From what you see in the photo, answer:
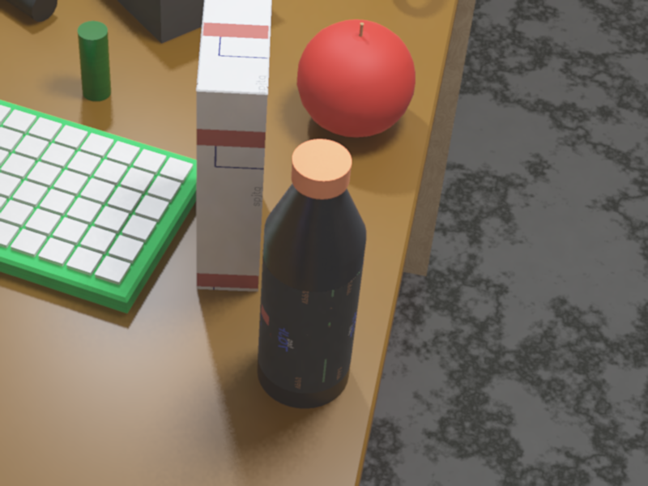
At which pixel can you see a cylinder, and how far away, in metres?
(94, 61), 0.968 metres

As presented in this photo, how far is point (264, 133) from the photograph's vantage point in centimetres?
78.8

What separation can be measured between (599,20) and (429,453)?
3.133ft

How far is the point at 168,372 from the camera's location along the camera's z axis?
840 mm

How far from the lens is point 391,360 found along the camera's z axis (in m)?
1.898

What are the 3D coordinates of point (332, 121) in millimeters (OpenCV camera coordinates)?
(6, -81, 953)

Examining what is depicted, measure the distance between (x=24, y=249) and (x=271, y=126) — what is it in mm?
205

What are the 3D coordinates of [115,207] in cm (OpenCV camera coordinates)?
(-13.3, -2.2, 90.7)

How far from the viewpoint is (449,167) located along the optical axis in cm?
215.6

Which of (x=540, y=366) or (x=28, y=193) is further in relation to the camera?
(x=540, y=366)

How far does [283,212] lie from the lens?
2.420ft

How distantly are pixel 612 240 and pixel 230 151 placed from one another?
136.2cm

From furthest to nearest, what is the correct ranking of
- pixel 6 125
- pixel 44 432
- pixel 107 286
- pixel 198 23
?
pixel 198 23 > pixel 6 125 > pixel 107 286 > pixel 44 432

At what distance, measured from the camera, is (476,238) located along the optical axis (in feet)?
6.758

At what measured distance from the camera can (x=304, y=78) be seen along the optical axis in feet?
3.124

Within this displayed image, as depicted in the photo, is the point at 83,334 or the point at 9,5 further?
the point at 9,5

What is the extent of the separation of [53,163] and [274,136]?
6.07 inches

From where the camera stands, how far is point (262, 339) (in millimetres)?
809
